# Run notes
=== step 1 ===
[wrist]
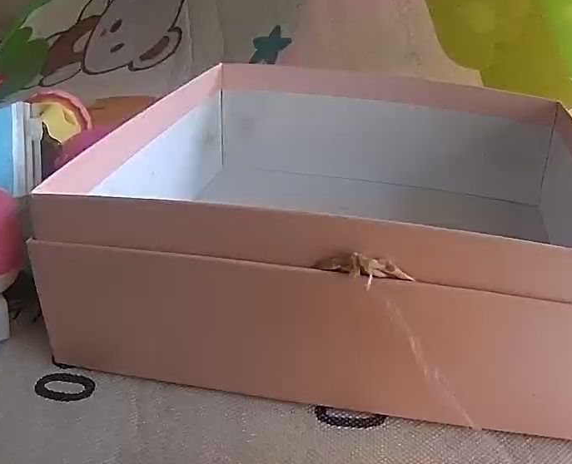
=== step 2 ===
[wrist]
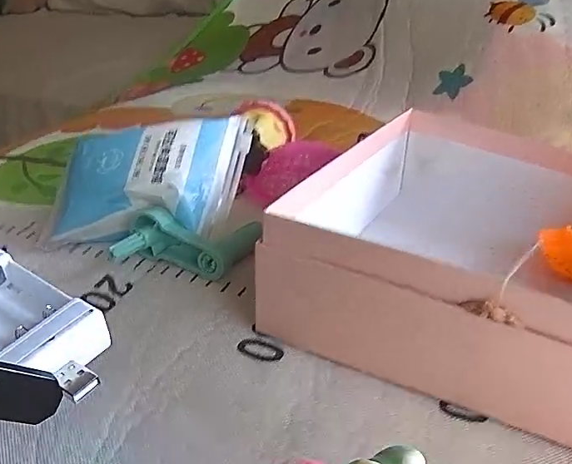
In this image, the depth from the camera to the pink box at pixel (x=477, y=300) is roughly 24 centimetres.
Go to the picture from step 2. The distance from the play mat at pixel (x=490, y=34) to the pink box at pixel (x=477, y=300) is 47 centimetres.
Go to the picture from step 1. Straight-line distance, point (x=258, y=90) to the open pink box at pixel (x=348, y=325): 21 centimetres.
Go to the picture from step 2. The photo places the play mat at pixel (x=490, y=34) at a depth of 61 centimetres.
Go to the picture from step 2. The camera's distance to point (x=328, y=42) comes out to 81 centimetres.
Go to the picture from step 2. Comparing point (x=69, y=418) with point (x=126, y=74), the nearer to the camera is point (x=69, y=418).
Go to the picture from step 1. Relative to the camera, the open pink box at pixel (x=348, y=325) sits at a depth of 18 centimetres.
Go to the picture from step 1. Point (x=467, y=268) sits 16 centimetres from the camera.
